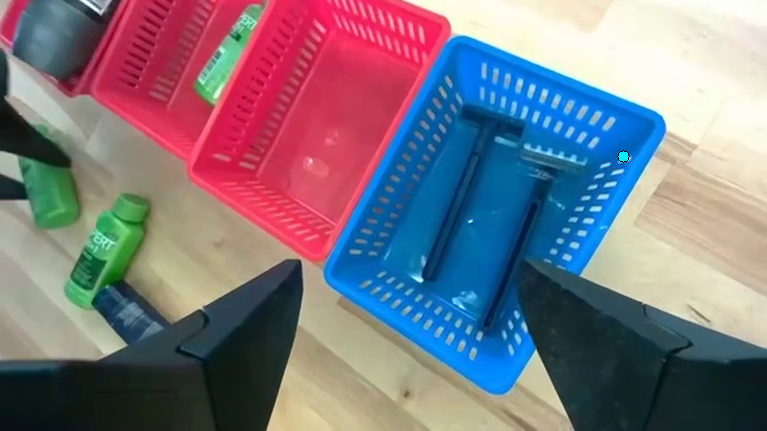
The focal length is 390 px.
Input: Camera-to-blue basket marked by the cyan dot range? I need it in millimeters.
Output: Its depth is about 200 millimeters.
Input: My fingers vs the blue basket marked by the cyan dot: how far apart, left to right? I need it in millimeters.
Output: From here, 114 millimeters right.
